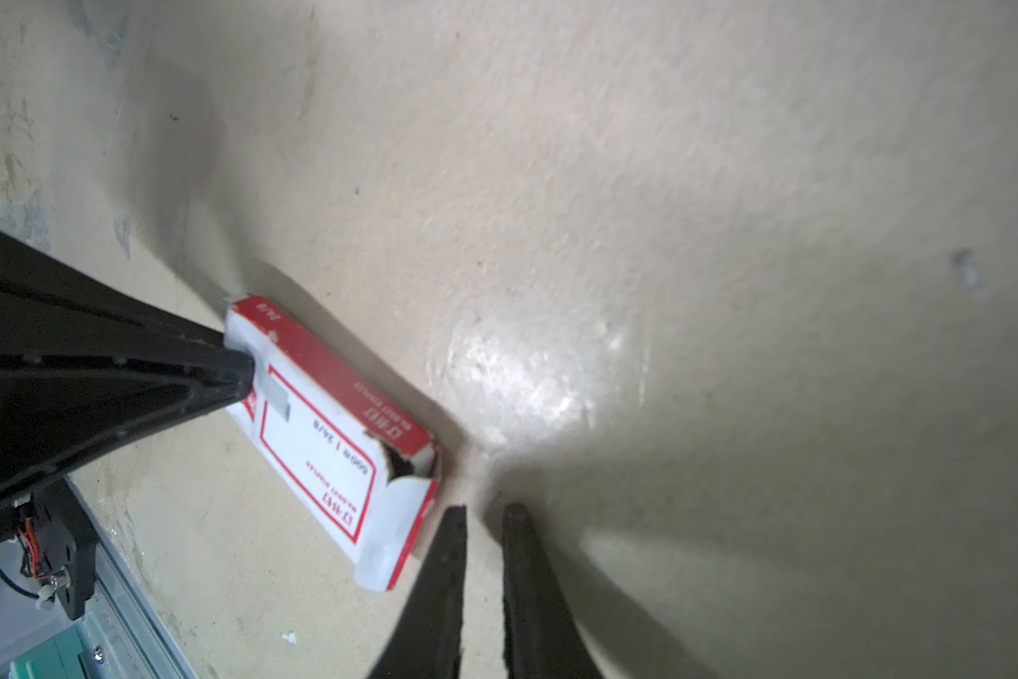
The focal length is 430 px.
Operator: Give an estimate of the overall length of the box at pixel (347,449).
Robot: 3.1 inches or so.
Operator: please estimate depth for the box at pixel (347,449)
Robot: The camera is 4.2 inches from the box at pixel (347,449).
